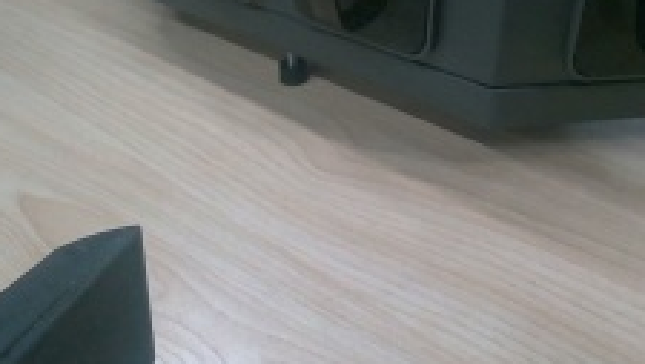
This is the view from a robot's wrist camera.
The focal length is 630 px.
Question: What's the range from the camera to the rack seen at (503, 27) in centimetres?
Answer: Approximately 18.6 centimetres

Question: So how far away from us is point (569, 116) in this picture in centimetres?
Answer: Approximately 20.7 centimetres

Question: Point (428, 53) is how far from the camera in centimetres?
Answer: Approximately 21.0 centimetres

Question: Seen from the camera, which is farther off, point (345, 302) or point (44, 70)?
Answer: Point (44, 70)

